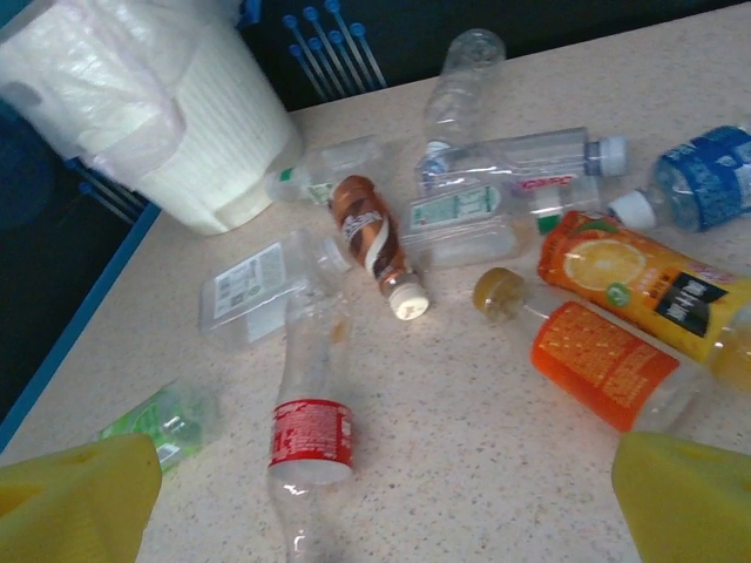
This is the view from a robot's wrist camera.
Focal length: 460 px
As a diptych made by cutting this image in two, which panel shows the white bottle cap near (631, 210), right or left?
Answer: Right
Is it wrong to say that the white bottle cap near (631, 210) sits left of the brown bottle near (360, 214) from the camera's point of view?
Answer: Yes
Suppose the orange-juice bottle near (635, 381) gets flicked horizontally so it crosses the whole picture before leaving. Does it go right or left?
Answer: Left
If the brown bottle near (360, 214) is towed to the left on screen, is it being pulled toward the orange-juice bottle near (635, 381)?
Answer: No
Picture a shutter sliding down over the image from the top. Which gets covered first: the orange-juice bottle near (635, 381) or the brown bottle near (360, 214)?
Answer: The brown bottle
